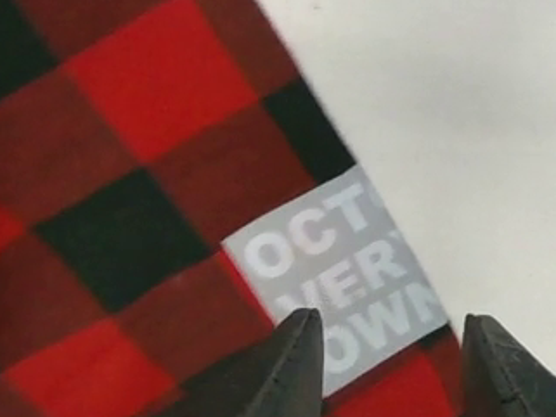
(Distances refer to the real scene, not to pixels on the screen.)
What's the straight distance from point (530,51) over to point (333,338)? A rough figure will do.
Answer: 118 millimetres.
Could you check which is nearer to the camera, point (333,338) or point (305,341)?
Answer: Point (305,341).
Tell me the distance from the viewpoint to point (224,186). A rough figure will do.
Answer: 237 millimetres.
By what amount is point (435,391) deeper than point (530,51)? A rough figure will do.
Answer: 44 millimetres.
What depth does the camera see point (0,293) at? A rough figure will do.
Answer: 238 millimetres.
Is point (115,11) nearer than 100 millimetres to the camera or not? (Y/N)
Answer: N.
